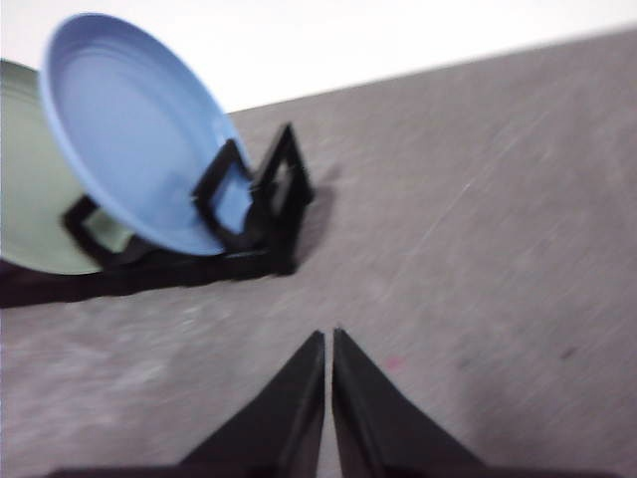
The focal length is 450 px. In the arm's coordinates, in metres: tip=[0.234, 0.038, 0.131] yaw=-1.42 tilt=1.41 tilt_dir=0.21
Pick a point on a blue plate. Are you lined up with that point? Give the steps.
Blue plate: at (138, 130)
Where the gripper would land if lowered straight down: below the image
Error right in the image ~ -0.150 m
Error up in the image ~ 0.263 m
Image right, in the arm's axes = (cos(yaw), sin(yaw)) = (cos(-1.42), sin(-1.42)) = (0.150, -0.989)
Image up, in the arm's axes = (-sin(yaw), cos(yaw)) = (0.989, 0.150)
Move = error right * image right + error up * image up = -0.150 * (0.150, -0.989) + 0.263 * (0.989, 0.150) = (0.238, 0.188) m
New position = tip + move = (0.234, 0.038) + (0.238, 0.188) = (0.472, 0.226) m
Distance to move = sqrt(0.238**2 + 0.188**2) = 0.303 m
Lined up (within 0.02 m)? 0.303 >= 0.02, so no
